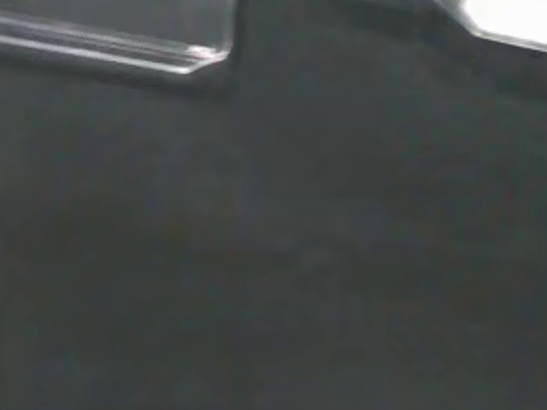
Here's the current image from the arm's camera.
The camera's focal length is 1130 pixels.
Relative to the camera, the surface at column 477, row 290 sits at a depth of 370 millimeters.
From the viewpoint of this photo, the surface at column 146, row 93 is 382 millimeters away.
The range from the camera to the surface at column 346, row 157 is 387 millimeters.
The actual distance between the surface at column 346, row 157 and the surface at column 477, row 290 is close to 62 millimeters.
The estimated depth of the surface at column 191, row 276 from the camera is 348 millimeters.
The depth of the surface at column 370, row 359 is 347 millimeters.
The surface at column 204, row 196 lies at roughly 365 millimeters from the camera.
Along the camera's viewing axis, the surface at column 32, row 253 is 339 millimeters out.
